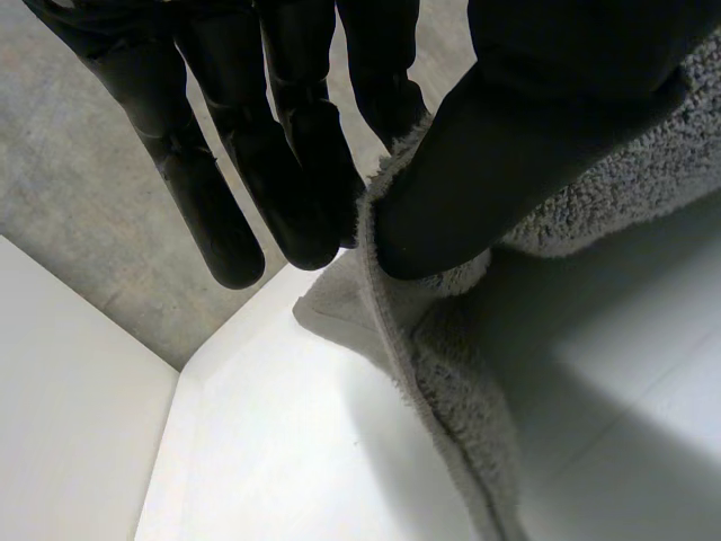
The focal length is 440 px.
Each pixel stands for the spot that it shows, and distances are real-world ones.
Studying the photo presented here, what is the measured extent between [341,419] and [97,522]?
25.2 centimetres

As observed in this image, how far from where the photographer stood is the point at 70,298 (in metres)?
0.581

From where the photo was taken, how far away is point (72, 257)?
1.952ft

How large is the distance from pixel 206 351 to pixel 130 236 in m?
0.191

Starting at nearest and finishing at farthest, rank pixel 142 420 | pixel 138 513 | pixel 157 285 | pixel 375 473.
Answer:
pixel 375 473 < pixel 138 513 < pixel 142 420 < pixel 157 285

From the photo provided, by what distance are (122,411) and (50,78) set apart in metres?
0.413

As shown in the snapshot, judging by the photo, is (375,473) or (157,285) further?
(157,285)

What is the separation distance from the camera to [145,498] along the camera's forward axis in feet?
1.343

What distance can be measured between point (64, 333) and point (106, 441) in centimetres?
15.7

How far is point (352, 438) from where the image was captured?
261 mm

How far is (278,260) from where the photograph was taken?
66.0cm

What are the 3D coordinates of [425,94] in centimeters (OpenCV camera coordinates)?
(9.5, -26.8, 65.6)

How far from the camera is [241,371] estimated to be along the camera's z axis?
18.74 inches

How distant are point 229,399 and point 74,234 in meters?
0.342

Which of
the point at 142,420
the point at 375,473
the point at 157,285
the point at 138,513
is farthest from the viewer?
the point at 157,285

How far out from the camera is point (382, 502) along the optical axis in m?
0.209

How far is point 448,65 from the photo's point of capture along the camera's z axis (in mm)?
653

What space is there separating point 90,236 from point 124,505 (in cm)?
36.0

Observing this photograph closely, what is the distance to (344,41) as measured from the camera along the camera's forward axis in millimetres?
607

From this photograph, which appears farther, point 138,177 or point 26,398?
point 138,177

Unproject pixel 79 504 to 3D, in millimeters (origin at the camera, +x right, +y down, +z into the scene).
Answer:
(-237, 193, 368)

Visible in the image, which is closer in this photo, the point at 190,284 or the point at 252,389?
the point at 252,389

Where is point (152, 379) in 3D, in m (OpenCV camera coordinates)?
(-0.278, 0.140, 0.585)
